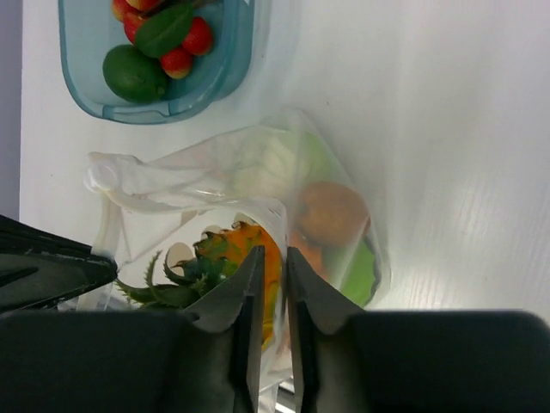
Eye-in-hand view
**Which way is the blue tray located at [86, 95] from the fingertips, left or right, and how far?**
9.1 inches left.

**Which way is the green fruit located at [133, 73] from the fingertips, left or right, and how far?**
6.6 inches left.

**What advance is still needed to bring the fingertips level with the green fruit located at [133, 73]?**
11.6 inches.

